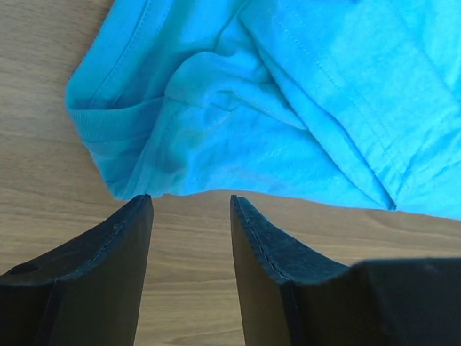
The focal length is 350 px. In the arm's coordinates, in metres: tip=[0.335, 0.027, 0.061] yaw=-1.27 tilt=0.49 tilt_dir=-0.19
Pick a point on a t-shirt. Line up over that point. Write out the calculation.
T-shirt: pixel (314, 74)
Going straight down, the gripper lands at: (181, 179)
Offset right in the image ≈ 0.065 m
Offset up in the image ≈ 0.046 m
Image right, in the arm's axes = (cos(yaw), sin(yaw)) = (cos(-1.27), sin(-1.27)) = (0.296, -0.955)
Image up, in the arm's axes = (-sin(yaw), cos(yaw)) = (0.955, 0.296)
Move = offset right × image right + offset up × image up = 0.065 × (0.296, -0.955) + 0.046 × (0.955, 0.296) = (0.063, -0.048) m
Target = tip + move = (0.335, 0.027) + (0.063, -0.048) = (0.398, -0.021) m
Distance to move = √(0.063² + (-0.048)²) = 0.079 m
Lined up before the move (within 0.02 m)? 0.079 ≥ 0.02, so no
